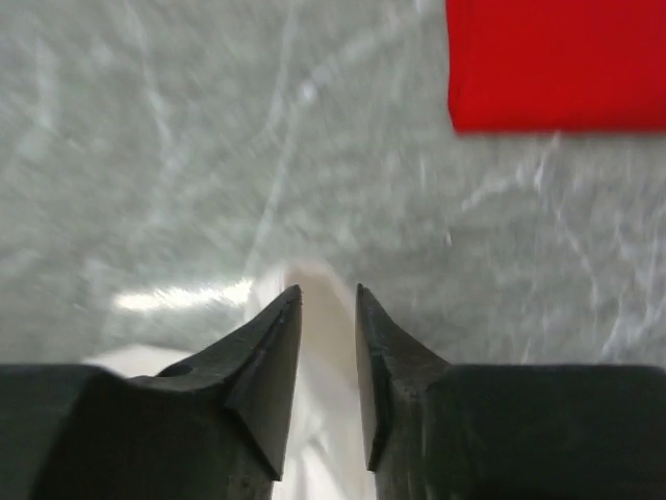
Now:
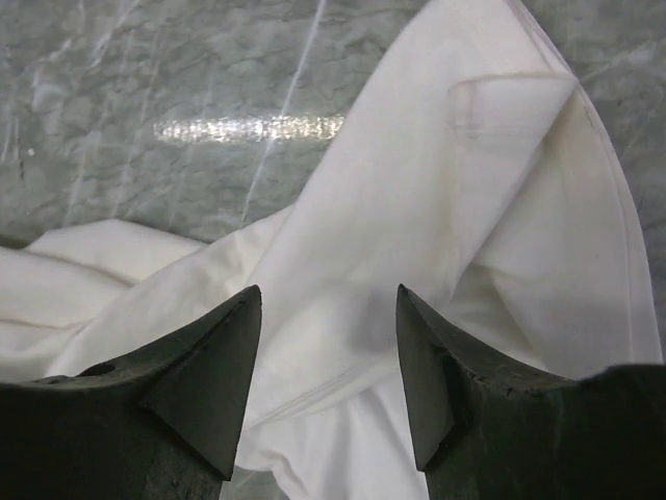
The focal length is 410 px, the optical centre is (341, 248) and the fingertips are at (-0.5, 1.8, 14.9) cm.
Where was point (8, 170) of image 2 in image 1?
[58, 319]
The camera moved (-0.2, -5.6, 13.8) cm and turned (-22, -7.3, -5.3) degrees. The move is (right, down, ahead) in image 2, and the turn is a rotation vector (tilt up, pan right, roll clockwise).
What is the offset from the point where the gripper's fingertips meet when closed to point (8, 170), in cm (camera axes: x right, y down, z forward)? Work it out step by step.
In image 1: (58, 319)
Lens distortion: small
Without the rotation = (58, 319) rotated by (22, 7.3, 5.3) degrees = (127, 137)
Parallax in x = 127 − 8 = 119 px
Pixels from centre = 127 − 341 = -214 px
Depth = (focal length × move right − pixels from centre × move ahead) / parallax = (410 × (-0.2) − (-214) × 13.8) / 119 = (-82 − (-2953.2)) / 119 = 2871.2 / 119 = 24.1 cm
Right of the camera ≈ -19.8 cm
Down from the camera ≈ -4.6 cm
From the fingertips = (right, down, depth) − fingertips = (-19.8, -4.6, 24.1) − (-0.5, 1.8, 14.9) = (-19.3, -6.4, 9.2) cm
Would closing now pinch that exact spot? no
